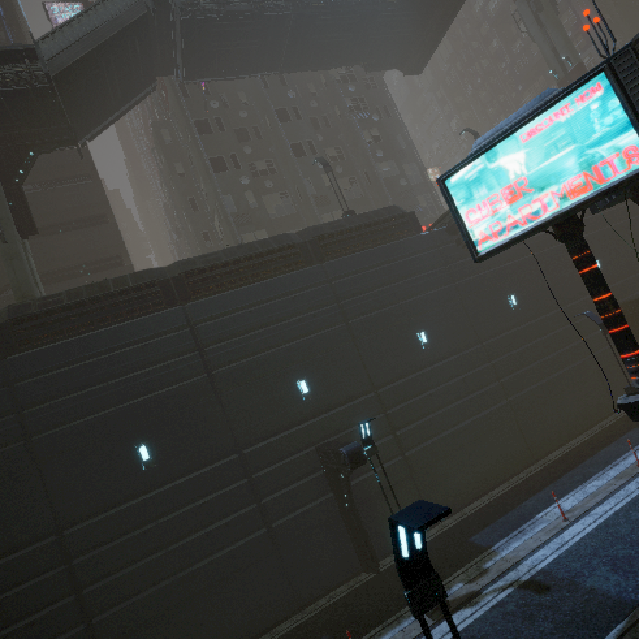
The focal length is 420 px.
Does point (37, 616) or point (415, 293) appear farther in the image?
point (415, 293)

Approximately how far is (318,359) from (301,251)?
16.1 feet

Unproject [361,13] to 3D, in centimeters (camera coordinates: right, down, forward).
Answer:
(252, -1792, 2502)

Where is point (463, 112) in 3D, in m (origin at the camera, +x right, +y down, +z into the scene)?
(24.02, -34.02, 68.95)

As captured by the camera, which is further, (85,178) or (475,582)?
(85,178)

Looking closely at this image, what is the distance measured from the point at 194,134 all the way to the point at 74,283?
12681 mm

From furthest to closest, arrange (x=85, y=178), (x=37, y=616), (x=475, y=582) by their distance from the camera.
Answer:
(x=85, y=178), (x=37, y=616), (x=475, y=582)

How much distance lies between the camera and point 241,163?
29.7 meters

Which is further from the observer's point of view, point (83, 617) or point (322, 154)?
point (322, 154)

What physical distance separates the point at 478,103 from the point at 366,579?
70.1m

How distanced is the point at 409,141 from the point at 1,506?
35.6 m

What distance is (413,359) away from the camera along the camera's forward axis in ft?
60.3

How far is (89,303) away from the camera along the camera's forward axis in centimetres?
1581

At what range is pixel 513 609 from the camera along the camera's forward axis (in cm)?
1001

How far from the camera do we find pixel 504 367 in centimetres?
1929

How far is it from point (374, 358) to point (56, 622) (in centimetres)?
1378

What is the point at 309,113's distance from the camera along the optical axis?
112 feet

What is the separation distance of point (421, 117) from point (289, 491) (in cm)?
7825

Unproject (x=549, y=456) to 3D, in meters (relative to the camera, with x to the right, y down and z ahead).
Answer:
(10.66, 6.32, 18.57)

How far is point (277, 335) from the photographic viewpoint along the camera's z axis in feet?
55.2

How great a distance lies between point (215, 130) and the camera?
2987 cm

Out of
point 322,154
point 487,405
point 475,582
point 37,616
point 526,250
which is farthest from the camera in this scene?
point 322,154

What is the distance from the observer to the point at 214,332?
16204mm
